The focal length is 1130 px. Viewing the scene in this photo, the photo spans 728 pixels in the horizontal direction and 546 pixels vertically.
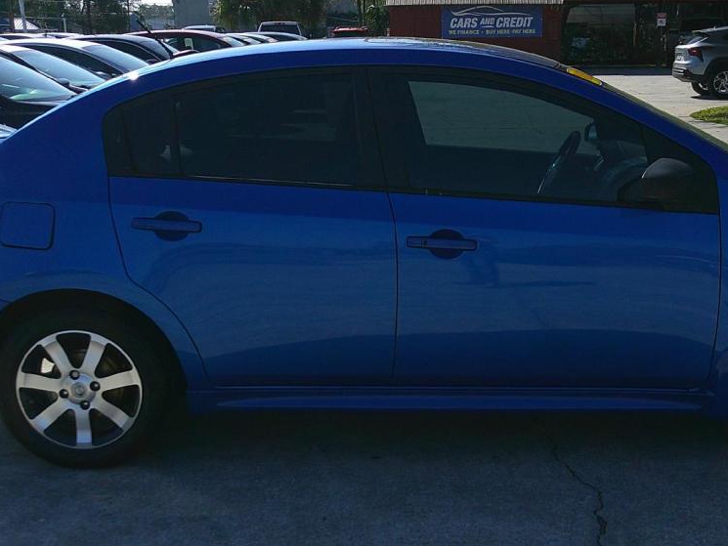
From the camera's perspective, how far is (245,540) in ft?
13.5

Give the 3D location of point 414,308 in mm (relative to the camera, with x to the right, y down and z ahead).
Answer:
(201, 139, 4445)

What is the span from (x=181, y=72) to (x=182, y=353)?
1.14m

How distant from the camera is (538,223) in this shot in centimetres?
440

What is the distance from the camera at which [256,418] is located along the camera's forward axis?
17.6 feet

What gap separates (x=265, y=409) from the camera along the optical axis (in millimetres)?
4655

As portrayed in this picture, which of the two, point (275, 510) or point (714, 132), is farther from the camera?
point (714, 132)

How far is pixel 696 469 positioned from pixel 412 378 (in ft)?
4.06

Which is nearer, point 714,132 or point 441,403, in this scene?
point 441,403

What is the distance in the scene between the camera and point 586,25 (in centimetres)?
4091

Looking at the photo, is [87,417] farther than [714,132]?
No

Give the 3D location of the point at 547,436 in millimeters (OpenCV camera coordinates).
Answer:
(822, 730, 5006)

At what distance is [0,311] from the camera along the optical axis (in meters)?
4.63

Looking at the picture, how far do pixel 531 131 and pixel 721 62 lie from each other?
903 inches

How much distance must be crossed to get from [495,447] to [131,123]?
204 cm

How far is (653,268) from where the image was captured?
4.37 metres

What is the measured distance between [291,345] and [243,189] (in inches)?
25.4

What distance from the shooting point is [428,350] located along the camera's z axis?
449 cm

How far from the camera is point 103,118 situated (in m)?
4.67

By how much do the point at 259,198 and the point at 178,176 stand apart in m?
0.35

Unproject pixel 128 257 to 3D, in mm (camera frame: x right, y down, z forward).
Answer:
(-917, -59, 4522)
